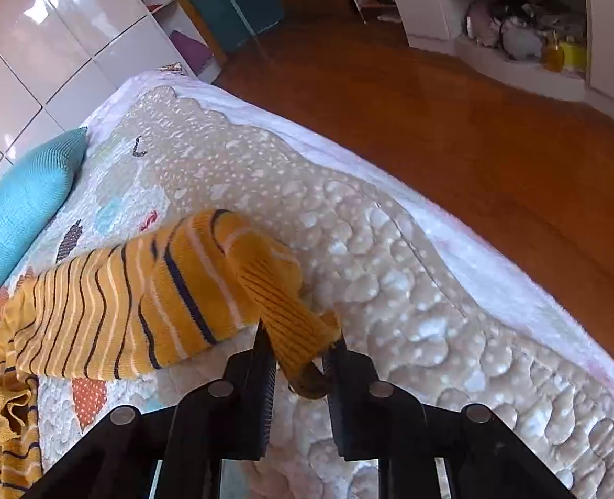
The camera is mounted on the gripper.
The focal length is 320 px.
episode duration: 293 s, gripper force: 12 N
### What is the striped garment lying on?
It is lying on a pale, quilted bed cover.

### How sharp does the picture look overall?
Slightly soft and grainy

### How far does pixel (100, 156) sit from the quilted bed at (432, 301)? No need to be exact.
0.60 m

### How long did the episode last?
The episode lasted 293 seconds.

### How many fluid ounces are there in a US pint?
There are 16 US fluid ounces in a US pint.

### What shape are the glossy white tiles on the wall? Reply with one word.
Rectangular

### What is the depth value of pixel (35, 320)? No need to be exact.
0.29 m

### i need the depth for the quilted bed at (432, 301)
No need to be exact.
0.13 m

